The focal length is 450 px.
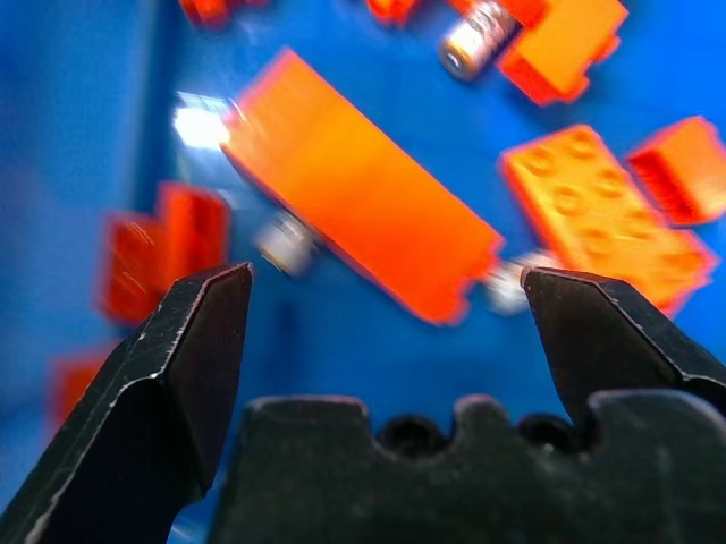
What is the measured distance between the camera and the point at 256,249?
12.5 centimetres

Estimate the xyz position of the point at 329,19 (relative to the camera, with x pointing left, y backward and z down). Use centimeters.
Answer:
(0.8, -13.2, -7.5)

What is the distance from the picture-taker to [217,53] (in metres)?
0.127

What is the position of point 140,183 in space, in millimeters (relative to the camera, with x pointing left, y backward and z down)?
(59, -121, -24)

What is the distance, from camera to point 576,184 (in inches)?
5.02

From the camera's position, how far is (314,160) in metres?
0.114

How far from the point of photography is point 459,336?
0.130 meters

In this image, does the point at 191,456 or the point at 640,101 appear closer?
the point at 191,456

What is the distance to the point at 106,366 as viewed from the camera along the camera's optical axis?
6.2 cm

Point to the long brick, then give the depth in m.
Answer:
(363, 215), 0.115 m

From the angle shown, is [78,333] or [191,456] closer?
[191,456]

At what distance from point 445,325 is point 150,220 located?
0.287 ft

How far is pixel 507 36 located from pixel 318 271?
0.091 meters

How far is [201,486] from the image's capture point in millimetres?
70

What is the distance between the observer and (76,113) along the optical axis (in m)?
0.120

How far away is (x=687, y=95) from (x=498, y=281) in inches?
3.63

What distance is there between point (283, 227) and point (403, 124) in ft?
0.155

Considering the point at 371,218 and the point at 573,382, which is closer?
the point at 573,382
